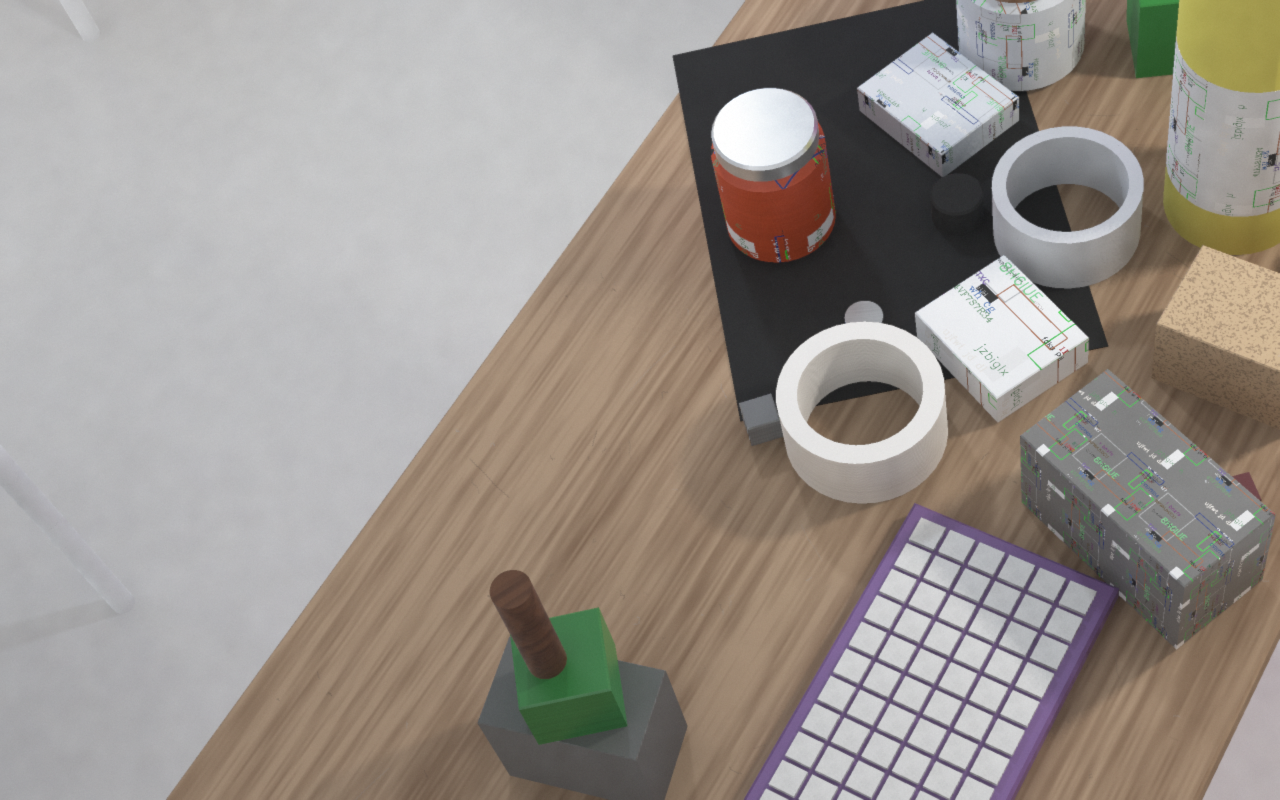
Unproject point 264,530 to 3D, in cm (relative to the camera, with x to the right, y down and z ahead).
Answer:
(-46.1, 16.0, 236.2)

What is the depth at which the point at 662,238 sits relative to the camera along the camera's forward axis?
1310mm

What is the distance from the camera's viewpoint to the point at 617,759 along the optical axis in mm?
1033

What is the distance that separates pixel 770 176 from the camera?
47.36 inches

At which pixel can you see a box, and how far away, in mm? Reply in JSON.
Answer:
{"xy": [938, 104], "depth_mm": 1296}

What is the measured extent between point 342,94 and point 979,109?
1.605m

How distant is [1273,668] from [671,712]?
117.3cm

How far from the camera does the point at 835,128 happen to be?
1334 mm

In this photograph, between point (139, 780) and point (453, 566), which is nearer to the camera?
point (453, 566)

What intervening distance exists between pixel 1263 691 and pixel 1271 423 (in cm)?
97.1

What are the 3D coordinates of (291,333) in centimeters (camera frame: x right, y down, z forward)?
(-45.6, -8.7, 252.0)

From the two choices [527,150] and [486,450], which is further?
[527,150]

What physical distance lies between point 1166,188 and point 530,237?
1.394 m

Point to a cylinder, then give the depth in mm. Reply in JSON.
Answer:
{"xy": [528, 624], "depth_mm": 953}

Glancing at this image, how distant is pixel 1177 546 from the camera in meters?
1.036

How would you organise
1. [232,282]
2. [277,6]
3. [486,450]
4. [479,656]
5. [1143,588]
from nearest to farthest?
[1143,588], [479,656], [486,450], [232,282], [277,6]

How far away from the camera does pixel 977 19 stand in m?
1.275

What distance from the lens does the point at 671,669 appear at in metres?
1.137

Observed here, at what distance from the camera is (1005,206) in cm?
121.3
